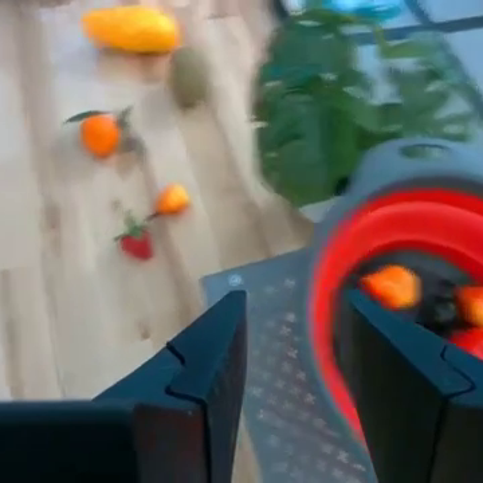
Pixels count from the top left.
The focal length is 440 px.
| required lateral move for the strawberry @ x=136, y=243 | Left. |
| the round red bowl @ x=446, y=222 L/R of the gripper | Right. |
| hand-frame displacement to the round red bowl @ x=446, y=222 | Right 11.9 cm, down 4.0 cm, forward 19.5 cm. |
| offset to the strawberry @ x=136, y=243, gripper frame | Left 13.8 cm, down 10.5 cm, forward 32.0 cm. |
